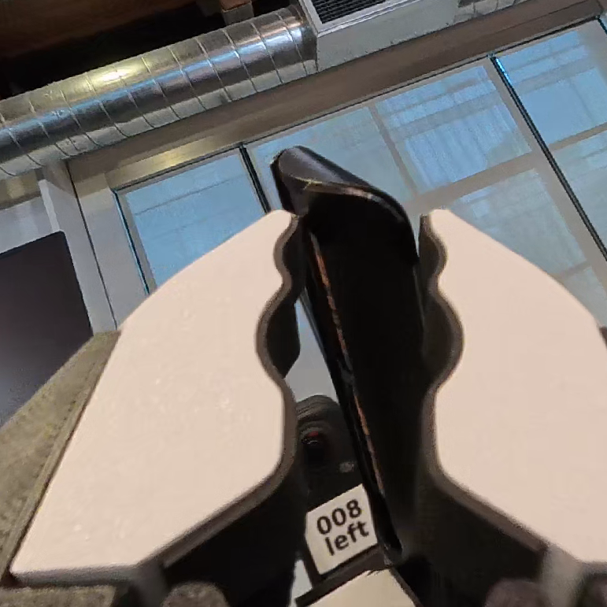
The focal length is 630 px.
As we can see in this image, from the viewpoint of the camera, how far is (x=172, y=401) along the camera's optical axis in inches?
3.38

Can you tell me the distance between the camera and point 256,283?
106 mm

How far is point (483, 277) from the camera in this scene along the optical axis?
0.103 metres

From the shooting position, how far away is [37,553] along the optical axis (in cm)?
7.0

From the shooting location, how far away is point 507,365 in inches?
3.38

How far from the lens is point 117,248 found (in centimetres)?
328.6

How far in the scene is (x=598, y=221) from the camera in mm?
3198

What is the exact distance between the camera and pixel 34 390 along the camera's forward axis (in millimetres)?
1624

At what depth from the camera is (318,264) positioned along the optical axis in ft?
0.467

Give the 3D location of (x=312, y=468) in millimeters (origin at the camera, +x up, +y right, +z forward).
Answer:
(-81, 7, 330)
